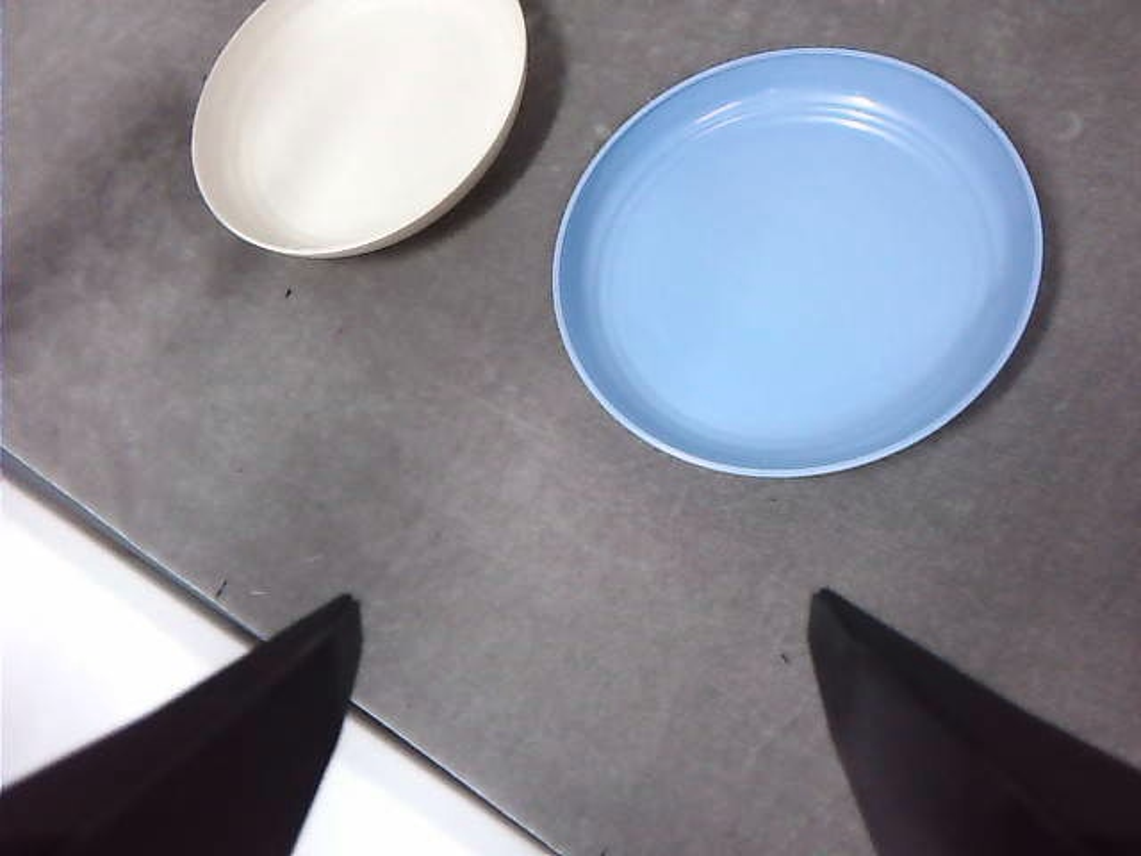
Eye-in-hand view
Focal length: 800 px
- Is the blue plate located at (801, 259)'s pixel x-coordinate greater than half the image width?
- yes
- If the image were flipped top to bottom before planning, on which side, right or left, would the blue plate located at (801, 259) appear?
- right
